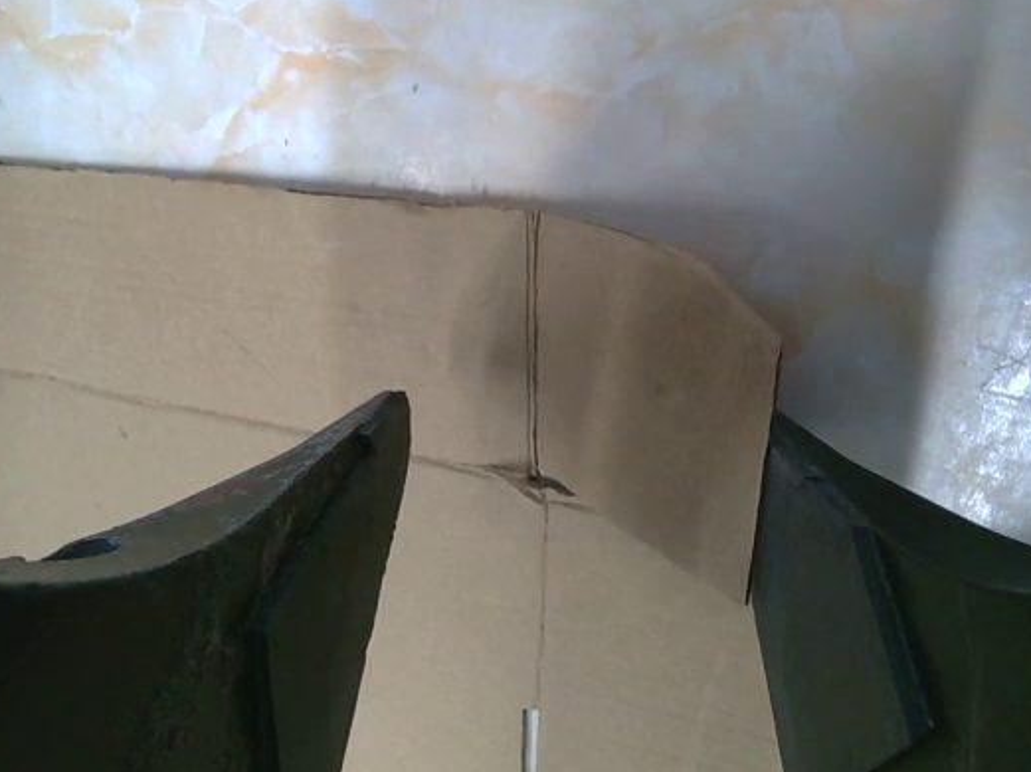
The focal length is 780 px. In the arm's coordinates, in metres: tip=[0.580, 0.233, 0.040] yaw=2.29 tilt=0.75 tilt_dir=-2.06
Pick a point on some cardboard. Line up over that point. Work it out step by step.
Cardboard: pixel (155, 333)
Where the gripper would land: (577, 400)
Error right in the image ≈ -0.112 m
Error up in the image ≈ 0.005 m
Image right, in the arm's axes = (cos(yaw), sin(yaw)) = (cos(2.29), sin(2.29)) = (-0.659, 0.752)
Image up, in the arm's axes = (-sin(yaw), cos(yaw)) = (-0.752, -0.659)
Move = error right * image right + error up * image up = -0.112 * (-0.659, 0.752) + 0.005 * (-0.752, -0.659) = (0.070, -0.088) m
New position = tip + move = (0.580, 0.233) + (0.070, -0.088) = (0.650, 0.145) m
Distance to move = sqrt(0.070^2 + (-0.088)^2) = 0.112 m
Lined up before moving (within 0.02 m)? 0.112 >= 0.02, so no
